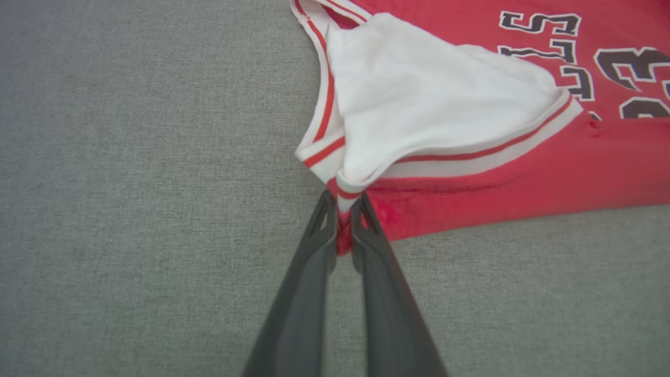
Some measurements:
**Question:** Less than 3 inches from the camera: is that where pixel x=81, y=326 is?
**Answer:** No

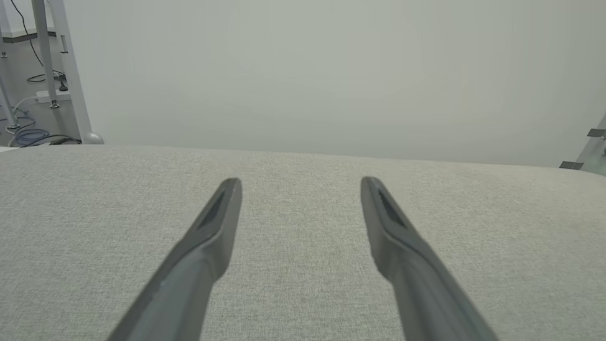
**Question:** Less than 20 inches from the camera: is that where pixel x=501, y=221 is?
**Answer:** Yes

